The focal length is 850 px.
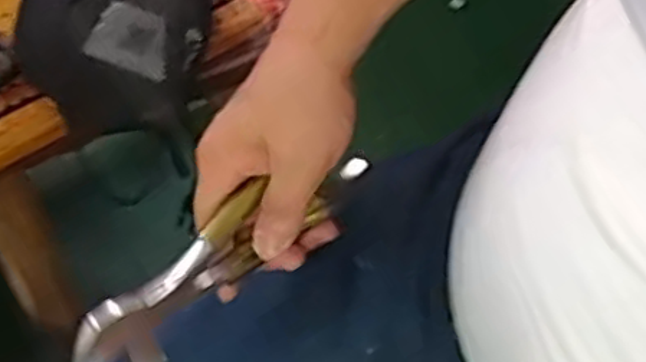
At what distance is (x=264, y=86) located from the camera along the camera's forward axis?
16.97 inches

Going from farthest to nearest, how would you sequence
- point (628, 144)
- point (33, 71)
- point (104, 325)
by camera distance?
1. point (33, 71)
2. point (104, 325)
3. point (628, 144)

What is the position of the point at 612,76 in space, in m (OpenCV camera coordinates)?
(0.111, -0.040, 0.332)

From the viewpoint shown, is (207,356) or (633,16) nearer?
(633,16)

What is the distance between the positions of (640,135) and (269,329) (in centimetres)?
22.7

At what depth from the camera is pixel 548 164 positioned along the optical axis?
1.148 feet

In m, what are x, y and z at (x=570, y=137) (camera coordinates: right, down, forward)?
(0.099, -0.017, 0.343)

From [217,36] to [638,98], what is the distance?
0.430m

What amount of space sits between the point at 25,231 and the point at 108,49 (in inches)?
8.81

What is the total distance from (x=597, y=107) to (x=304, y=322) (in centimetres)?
20.0

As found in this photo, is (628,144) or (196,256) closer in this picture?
(628,144)

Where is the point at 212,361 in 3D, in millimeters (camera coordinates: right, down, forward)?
(-60, 97, 452)

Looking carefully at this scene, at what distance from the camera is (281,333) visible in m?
0.456

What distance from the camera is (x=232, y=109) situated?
1.431ft

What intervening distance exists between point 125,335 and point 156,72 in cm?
25.9

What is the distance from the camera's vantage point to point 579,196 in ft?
1.089

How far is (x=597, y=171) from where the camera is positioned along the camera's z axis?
324 mm

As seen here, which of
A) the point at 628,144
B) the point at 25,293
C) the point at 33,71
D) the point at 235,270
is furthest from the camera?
the point at 25,293

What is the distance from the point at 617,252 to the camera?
1.041ft

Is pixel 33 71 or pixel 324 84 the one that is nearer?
pixel 324 84

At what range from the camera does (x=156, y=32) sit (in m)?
0.623

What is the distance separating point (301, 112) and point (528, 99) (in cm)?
11.1

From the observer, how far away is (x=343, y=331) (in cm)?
45.7
